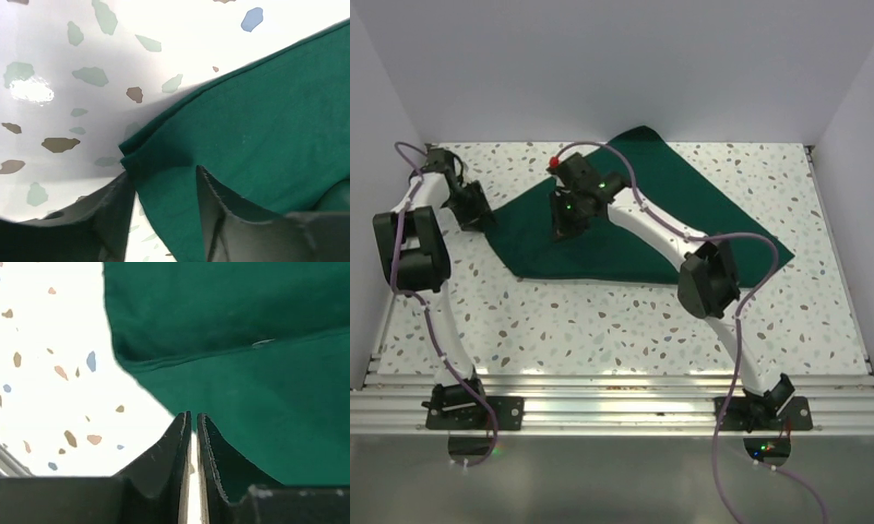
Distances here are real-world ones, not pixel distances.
point [174, 478] to point [243, 361] dist:
4.6 inches.
point [31, 436] to point [35, 386] dist:
2.7 inches.
point [270, 411] to point [281, 380] dist:
0.8 inches.
point [35, 386] camera distance:
14.2 inches.
camera proximity point [31, 436] vs point [281, 380]:
Point [281, 380].
point [270, 411] depth value:
7.6 inches.
estimated depth of point [174, 478]:
3.2 inches.
